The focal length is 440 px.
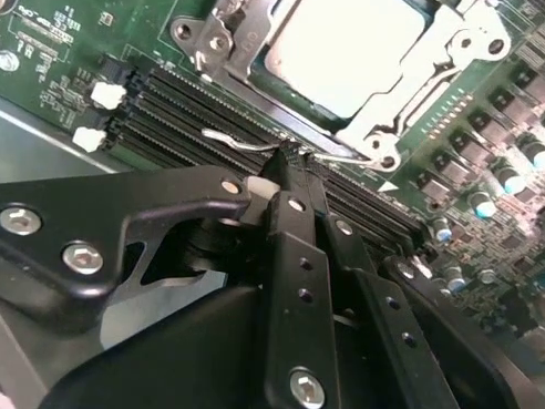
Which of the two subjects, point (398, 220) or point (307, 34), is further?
point (398, 220)

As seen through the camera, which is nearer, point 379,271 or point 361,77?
point 379,271

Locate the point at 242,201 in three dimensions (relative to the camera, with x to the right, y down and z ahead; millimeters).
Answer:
(-8, -1, 109)

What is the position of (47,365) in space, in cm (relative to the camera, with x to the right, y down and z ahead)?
(-3.3, 2.3, 6.2)

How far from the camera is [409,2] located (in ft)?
0.462

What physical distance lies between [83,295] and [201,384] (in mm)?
22

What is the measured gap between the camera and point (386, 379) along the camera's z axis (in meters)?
0.076

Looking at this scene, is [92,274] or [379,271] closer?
[92,274]

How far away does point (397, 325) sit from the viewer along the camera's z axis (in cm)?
8.6

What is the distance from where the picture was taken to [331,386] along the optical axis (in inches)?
2.58

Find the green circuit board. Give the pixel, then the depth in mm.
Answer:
[54,1], 149 mm

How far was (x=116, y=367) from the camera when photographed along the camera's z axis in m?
0.060

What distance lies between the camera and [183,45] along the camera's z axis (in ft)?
0.511

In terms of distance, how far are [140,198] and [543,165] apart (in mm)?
155

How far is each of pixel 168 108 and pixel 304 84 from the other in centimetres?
5.3

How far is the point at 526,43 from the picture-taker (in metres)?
0.152

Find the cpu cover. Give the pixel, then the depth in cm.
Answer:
(463, 28), 14.6 cm

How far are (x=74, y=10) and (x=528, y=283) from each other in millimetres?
232

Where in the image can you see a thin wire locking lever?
[220,137]

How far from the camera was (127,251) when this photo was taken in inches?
3.64
